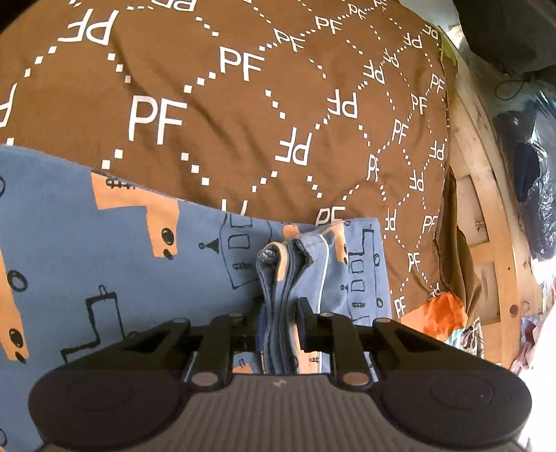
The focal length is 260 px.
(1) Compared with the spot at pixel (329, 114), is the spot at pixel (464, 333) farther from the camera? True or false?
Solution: true
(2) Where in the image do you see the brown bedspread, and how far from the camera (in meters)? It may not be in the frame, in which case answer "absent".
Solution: (243, 104), 0.14 meters
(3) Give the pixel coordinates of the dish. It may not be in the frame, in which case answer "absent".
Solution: absent
